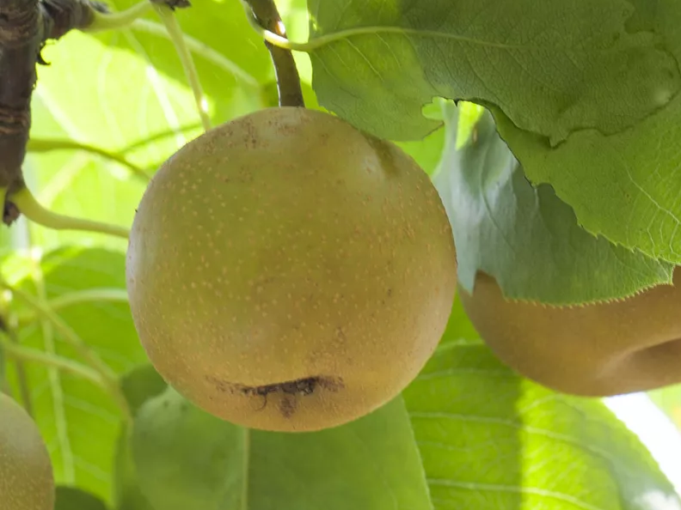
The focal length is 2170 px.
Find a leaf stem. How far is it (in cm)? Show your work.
Pixel: (185, 60)
Opposite edges: (163, 4), (210, 127)
Apparent span = sqrt((210 - 163)^2 + (127 - 4)^2) = 132 px
Physical span: about 2.8 cm
Distance from the camera = focal length * physical span / apparent span = 2170 * 2.8 / 132 = 46.0 cm
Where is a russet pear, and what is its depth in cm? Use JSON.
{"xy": [632, 330], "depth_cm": 47.6}
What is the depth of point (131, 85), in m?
0.586
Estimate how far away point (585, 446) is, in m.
0.524
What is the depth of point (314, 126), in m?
0.409
